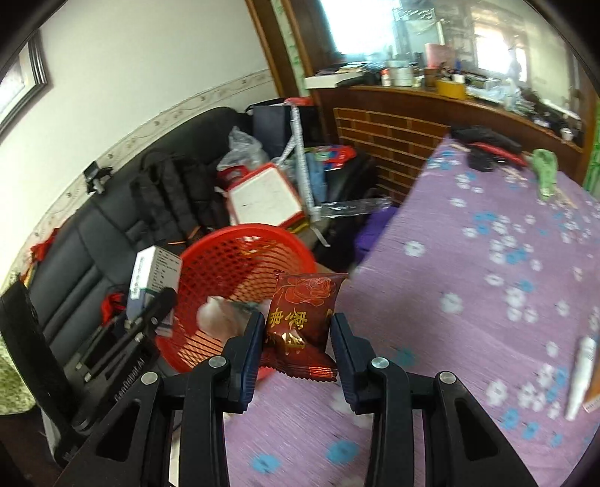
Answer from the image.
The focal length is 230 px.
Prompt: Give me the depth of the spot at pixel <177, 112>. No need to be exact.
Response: 37 inches

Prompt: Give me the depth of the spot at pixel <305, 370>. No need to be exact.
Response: 4 inches

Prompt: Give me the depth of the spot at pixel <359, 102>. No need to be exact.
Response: 31 inches

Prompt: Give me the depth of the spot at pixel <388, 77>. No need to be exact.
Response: 24 inches

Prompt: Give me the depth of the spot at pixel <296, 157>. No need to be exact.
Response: 34 inches

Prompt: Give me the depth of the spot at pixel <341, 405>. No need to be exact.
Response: 7 inches

